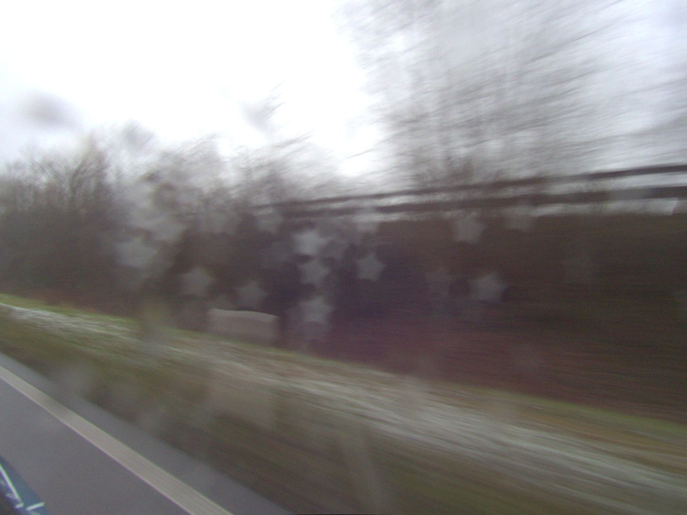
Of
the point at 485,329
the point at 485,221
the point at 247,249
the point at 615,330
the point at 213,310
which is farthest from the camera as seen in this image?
the point at 213,310

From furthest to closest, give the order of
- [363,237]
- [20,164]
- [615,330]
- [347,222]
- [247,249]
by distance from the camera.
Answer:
[20,164] → [247,249] → [363,237] → [347,222] → [615,330]

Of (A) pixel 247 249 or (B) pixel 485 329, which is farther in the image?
(A) pixel 247 249

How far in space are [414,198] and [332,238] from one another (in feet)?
7.95

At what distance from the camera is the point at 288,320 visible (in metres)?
11.6

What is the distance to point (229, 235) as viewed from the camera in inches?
506

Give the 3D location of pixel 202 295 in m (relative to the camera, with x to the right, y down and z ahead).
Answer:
(-4.80, 1.27, 14.61)

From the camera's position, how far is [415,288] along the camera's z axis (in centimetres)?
1017

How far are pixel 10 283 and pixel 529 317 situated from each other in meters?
37.9

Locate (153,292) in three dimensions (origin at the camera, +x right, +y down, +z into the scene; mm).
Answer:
(-7924, 1400, 17758)

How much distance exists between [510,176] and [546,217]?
1.19 meters

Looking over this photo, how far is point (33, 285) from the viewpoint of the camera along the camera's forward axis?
27.5 metres

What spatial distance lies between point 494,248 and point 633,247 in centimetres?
262

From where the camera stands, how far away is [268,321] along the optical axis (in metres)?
11.8

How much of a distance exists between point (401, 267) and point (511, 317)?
381 centimetres

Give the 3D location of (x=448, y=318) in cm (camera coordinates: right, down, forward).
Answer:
(219, 122, 892)

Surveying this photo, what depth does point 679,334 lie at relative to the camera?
21.3ft

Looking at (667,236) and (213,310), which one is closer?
(667,236)

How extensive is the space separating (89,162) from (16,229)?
22.0 ft

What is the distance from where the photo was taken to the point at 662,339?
652cm

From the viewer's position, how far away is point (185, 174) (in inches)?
644

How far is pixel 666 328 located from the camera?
6628mm

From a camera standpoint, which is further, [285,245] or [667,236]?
[285,245]
